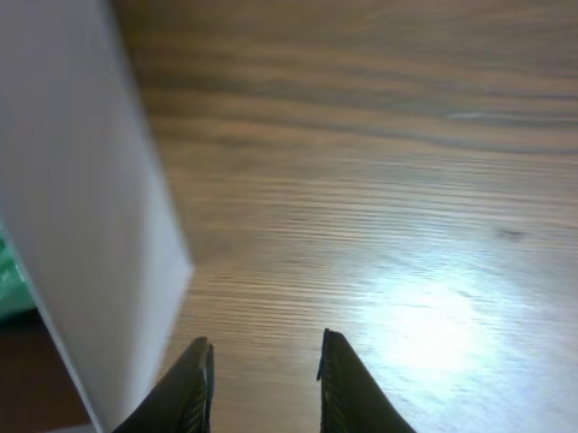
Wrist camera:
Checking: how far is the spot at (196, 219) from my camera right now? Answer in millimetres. Looks like 161 millimetres.
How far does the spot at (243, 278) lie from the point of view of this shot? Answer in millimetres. Approximately 173 millimetres.
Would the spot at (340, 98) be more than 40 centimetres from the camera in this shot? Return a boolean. false
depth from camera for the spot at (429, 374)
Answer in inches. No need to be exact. Its depth is about 8 inches.
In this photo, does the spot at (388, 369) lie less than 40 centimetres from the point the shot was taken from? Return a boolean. true
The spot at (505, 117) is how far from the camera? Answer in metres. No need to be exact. Depth: 0.16 metres.
